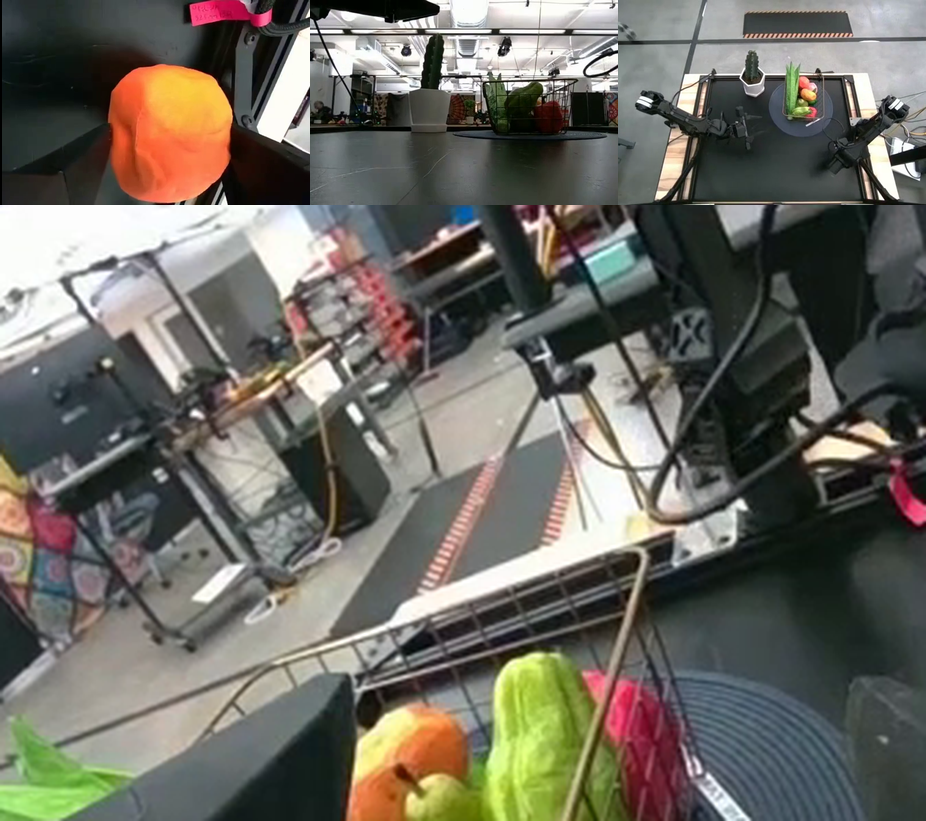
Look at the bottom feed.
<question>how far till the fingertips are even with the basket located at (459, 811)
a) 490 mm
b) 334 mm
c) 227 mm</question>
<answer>c) 227 mm</answer>
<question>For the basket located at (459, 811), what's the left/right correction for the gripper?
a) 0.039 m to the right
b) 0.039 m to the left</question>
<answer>b) 0.039 m to the left</answer>
